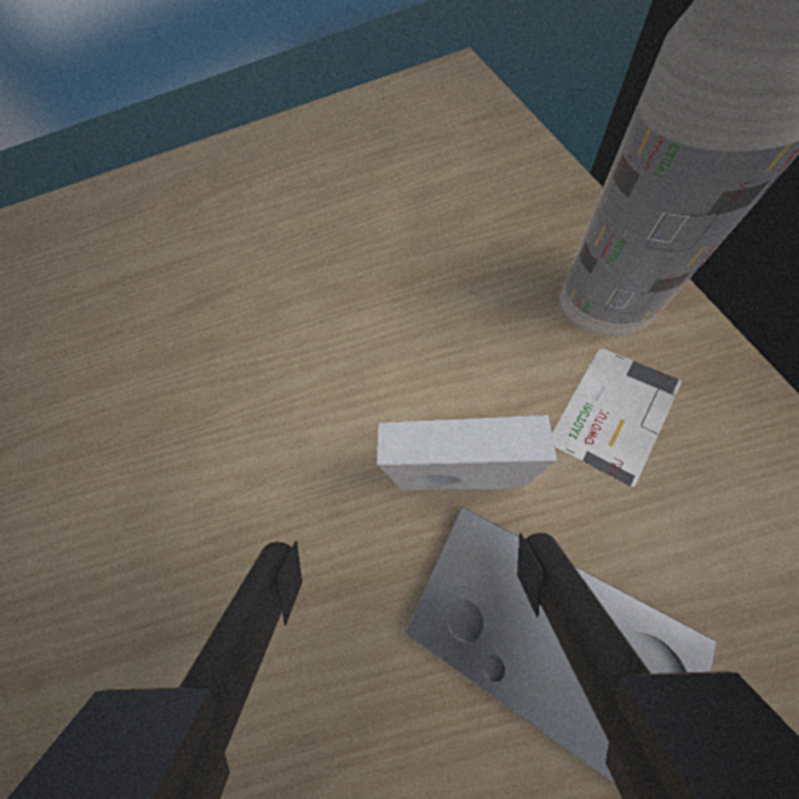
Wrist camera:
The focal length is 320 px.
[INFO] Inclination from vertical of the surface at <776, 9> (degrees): 28
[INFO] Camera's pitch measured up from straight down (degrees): 26
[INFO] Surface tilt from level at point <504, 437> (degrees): 0
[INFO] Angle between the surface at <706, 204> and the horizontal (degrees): 90
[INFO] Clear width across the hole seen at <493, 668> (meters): 0.011
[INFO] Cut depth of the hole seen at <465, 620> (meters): 0.006
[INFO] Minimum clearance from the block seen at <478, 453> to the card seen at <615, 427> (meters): 0.023
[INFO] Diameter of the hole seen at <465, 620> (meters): 0.019
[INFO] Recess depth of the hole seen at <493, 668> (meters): 0.006
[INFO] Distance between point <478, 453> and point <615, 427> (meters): 0.126
